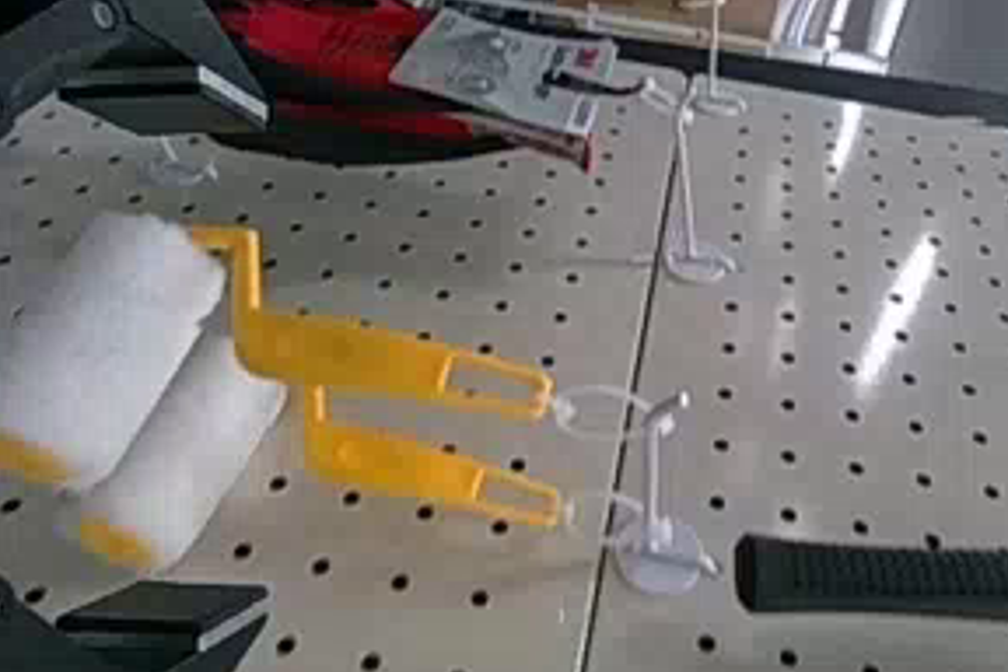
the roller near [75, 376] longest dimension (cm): 8.3
